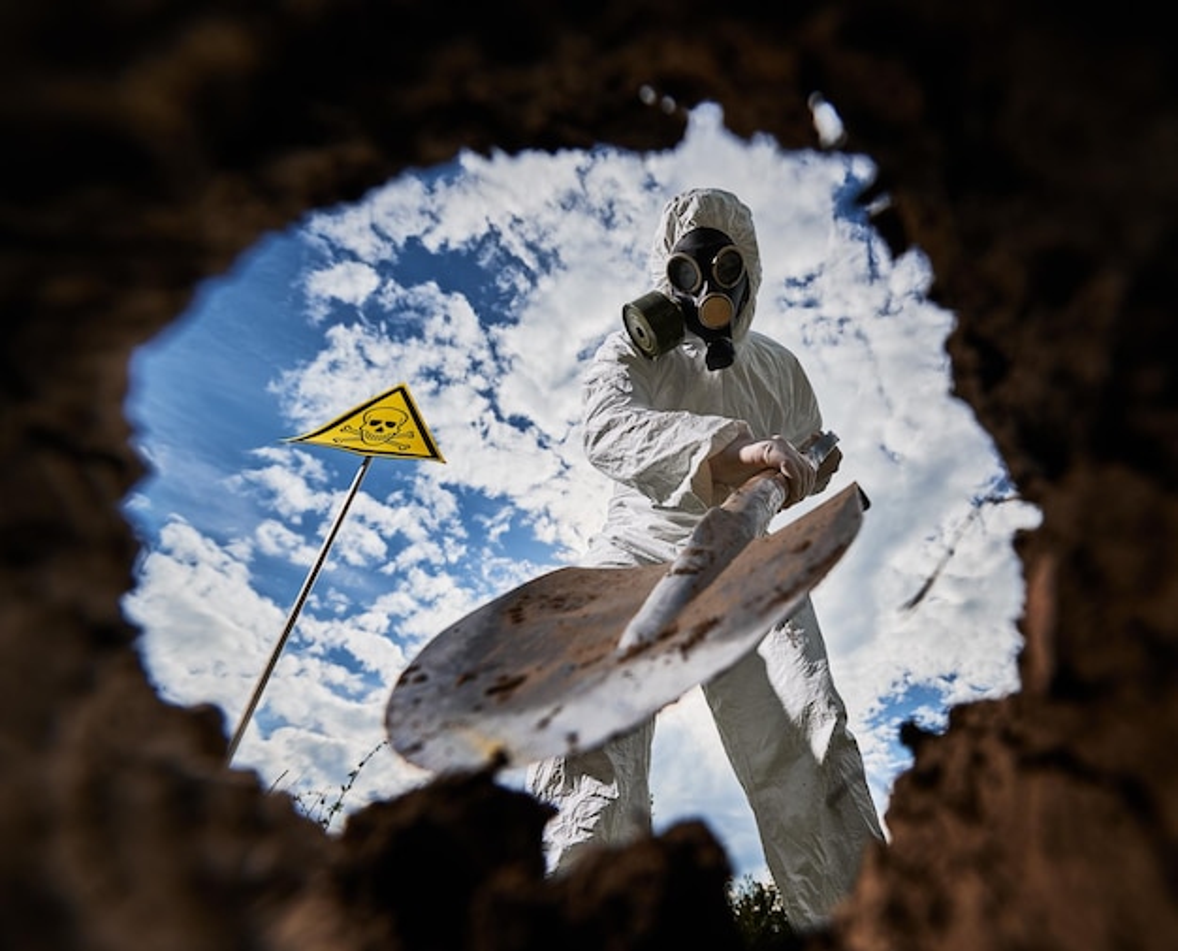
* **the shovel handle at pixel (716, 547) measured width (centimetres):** 4.2
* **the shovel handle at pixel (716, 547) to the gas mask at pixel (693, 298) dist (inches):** 25.7
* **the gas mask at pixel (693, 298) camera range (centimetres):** 122.5
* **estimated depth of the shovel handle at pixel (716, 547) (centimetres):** 67.1
